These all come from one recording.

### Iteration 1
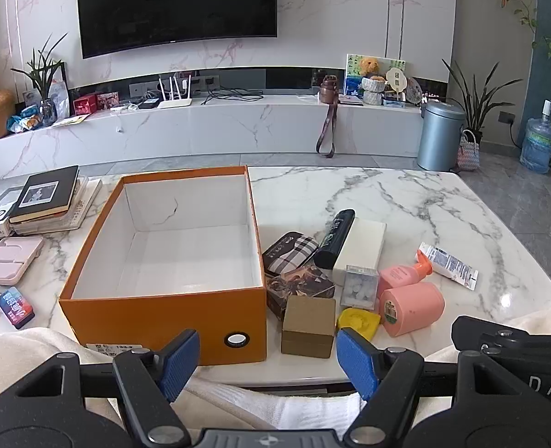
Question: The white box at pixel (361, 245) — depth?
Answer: 52.1 cm.

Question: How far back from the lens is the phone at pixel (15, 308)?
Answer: 35.9 cm.


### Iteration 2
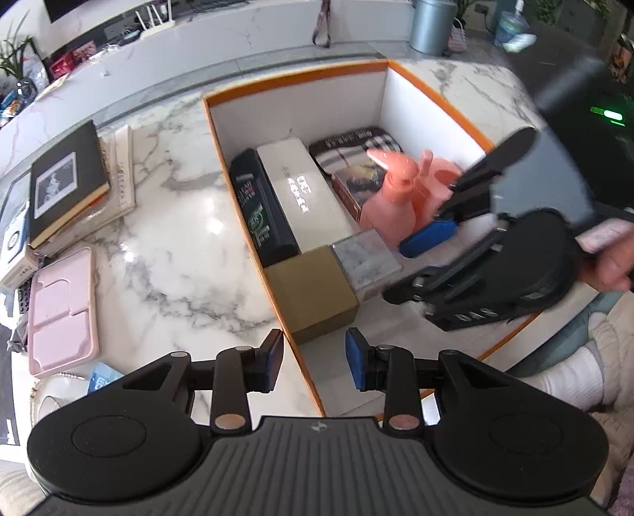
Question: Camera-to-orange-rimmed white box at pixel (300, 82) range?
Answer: 27.1 cm.

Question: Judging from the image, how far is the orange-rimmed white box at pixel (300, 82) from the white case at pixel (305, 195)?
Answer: 12.4 cm.

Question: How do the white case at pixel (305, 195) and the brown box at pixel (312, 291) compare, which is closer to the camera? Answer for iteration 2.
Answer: The brown box.

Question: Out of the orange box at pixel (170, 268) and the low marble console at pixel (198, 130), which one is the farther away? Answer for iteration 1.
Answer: The low marble console.

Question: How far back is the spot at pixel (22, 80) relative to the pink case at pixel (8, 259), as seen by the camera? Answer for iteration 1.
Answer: 121.7 cm.

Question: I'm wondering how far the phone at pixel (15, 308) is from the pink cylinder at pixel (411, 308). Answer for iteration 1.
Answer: 50.5 cm.

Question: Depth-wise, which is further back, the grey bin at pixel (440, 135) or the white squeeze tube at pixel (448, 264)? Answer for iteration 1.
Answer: The grey bin.

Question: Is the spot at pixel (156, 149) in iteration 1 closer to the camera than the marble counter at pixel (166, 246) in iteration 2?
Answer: No.

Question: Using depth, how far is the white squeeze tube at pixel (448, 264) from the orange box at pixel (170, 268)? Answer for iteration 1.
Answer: 40.9 cm.

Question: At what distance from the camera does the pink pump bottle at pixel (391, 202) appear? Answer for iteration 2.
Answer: 23.7 cm.

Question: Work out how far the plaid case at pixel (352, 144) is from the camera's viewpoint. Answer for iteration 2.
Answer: 33.1 cm.

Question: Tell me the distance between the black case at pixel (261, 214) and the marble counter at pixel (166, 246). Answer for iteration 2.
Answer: 12.2 cm.

